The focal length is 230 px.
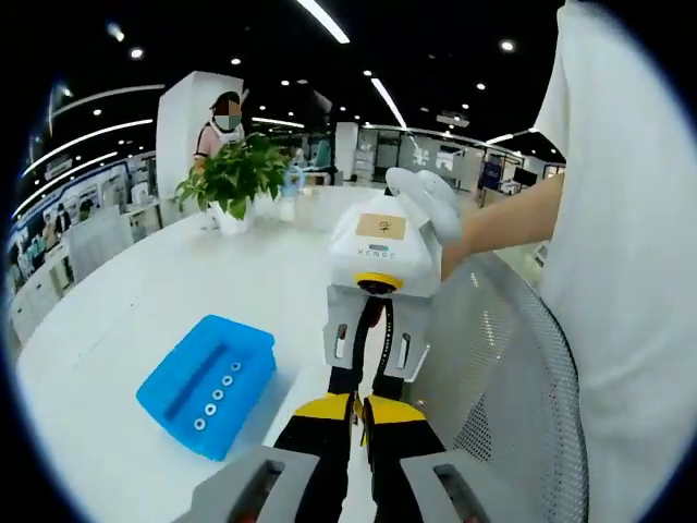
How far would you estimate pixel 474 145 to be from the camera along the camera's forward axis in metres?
4.419

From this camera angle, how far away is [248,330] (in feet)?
0.859

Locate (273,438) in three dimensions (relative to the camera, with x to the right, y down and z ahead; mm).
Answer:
(-93, 165, 193)

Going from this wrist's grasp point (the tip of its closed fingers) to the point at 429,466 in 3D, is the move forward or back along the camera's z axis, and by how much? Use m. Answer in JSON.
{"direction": "back", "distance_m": 0.067}

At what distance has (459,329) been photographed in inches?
11.37

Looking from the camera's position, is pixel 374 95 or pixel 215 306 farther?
pixel 374 95

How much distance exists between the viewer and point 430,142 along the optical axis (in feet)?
15.379

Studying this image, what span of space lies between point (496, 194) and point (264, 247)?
4.517 meters

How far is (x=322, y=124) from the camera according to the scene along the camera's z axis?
1.747 m

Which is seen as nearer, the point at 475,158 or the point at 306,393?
the point at 306,393

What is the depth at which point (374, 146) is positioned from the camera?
4.986 metres

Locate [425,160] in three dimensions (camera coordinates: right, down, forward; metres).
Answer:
(1.589, -3.053, 4.949)

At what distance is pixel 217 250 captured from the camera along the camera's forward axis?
57.9 cm

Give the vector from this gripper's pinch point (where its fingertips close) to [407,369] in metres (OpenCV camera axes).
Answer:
(0.031, 0.005, 0.044)

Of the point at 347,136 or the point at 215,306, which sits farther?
the point at 347,136

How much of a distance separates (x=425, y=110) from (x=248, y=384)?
5.487 metres

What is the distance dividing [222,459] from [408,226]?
275 millimetres

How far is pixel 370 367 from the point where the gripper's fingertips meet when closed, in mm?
185

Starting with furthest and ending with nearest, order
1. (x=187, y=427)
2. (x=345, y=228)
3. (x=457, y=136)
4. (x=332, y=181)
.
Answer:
(x=457, y=136)
(x=332, y=181)
(x=187, y=427)
(x=345, y=228)

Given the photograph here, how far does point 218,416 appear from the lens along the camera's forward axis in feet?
0.509

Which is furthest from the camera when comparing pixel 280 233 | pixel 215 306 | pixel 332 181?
pixel 332 181

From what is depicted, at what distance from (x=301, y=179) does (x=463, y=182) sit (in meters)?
5.440

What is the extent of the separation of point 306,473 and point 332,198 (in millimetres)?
1274

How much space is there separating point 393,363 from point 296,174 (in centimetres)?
76.2

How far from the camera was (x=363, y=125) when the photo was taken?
15.528 feet

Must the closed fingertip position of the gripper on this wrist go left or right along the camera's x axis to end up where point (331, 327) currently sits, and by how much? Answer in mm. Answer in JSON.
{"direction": "left", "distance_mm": 26}

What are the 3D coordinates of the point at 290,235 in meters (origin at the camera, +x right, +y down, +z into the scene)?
(-0.221, -0.151, 0.684)
